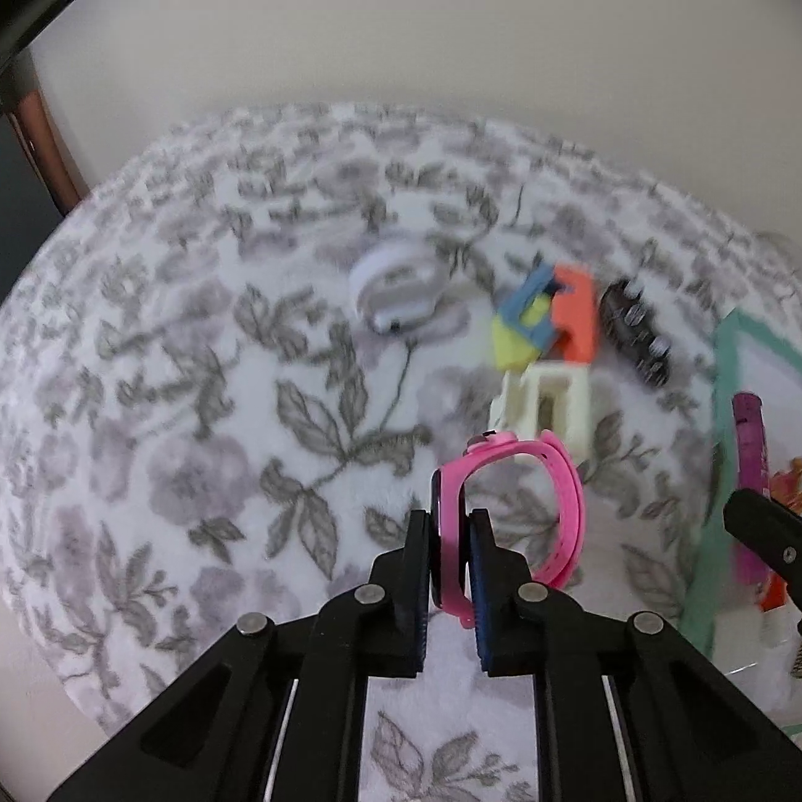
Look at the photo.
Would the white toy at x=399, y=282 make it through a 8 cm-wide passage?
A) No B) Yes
B
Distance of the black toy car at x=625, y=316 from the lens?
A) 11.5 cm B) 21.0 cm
B
